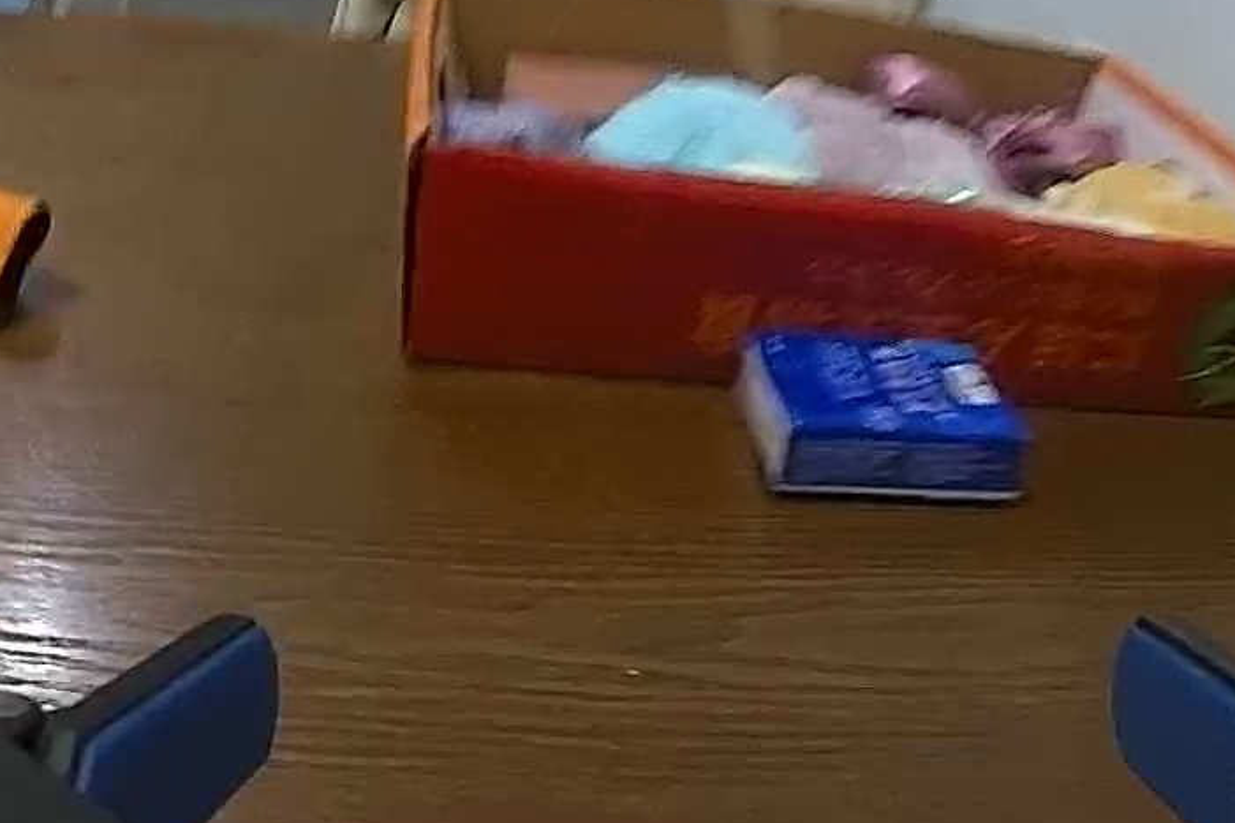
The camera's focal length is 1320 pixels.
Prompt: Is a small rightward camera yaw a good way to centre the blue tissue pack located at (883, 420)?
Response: yes

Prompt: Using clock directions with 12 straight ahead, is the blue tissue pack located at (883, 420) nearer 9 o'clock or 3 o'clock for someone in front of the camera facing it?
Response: 9 o'clock

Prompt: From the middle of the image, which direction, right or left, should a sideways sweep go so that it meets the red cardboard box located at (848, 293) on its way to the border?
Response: right

